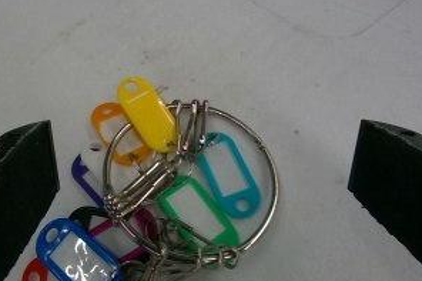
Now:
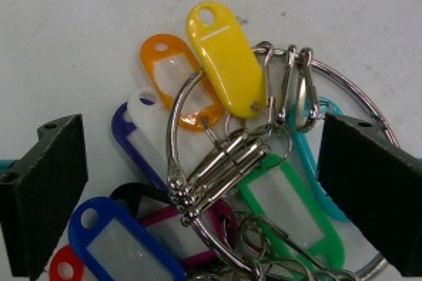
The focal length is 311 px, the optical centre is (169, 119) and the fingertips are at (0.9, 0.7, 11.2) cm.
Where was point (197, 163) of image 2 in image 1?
[127, 185]
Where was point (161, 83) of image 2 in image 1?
[106, 136]
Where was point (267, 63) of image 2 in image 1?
[178, 113]
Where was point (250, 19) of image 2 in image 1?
[170, 86]
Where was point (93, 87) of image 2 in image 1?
[59, 145]
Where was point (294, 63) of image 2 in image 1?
[197, 111]
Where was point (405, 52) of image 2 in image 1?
[277, 95]
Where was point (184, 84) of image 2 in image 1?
[118, 132]
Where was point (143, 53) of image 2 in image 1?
[93, 117]
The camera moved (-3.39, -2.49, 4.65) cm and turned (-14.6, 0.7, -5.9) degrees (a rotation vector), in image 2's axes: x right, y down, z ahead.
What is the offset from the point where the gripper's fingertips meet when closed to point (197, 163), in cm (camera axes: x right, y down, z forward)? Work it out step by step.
Match in image 1: (127, 185)
Lens distortion: small
Without the rotation = (127, 185) rotated by (14.6, -0.7, 5.9) degrees = (122, 100)
Shift in x = 122 - 197 = -75 px
Pixels from centre = 122 - 169 = -47 px
Depth = (focal length * move right - pixels from centre * move ahead) / shift = (311 * (-3.39) - (-47) * 4.65) / (-75) = (-1054.29 - (-218.55)) / (-75) = -835.74 / (-75) = 11.1 cm
Right of the camera = (x - centre x) * depth / focal length = (197 - 169) * 11.1 / 311 = 1.0 cm
Down from the camera = (y - centre y) * depth / focal length = (163 - 119) * 11.1 / 311 = 1.6 cm
From the fingertips = (right, down, depth) - fingertips = (1.0, 1.6, 11.1) - (0.9, 0.7, 11.2) = (0.1, 0.9, -0.1) cm
Between the fingers? yes
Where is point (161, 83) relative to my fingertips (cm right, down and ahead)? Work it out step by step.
Match in image 1: (106, 136)
Lens distortion: small
Without the rotation = (106, 136) rotated by (14.6, -0.7, 5.9) degrees = (103, 49)
Shift in x = 103 - 161 = -58 px
Pixels from centre = 103 - 169 = -66 px
Depth = (focal length * move right - pixels from centre * move ahead) / shift = (311 * (-3.39) - (-66) * 4.65) / (-58) = (-1054.29 - (-306.9)) / (-58) = -747.39 / (-58) = 12.9 cm
Right of the camera = (x - centre x) * depth / focal length = (161 - 169) * 12.9 / 311 = -0.3 cm
Down from the camera = (y - centre y) * depth / focal length = (83 - 119) * 12.9 / 311 = -1.5 cm
From the fingertips = (right, down, depth) - fingertips = (-0.3, -1.5, 12.9) - (0.9, 0.7, 11.2) = (-1.2, -2.2, 1.7) cm
Between the fingers? no
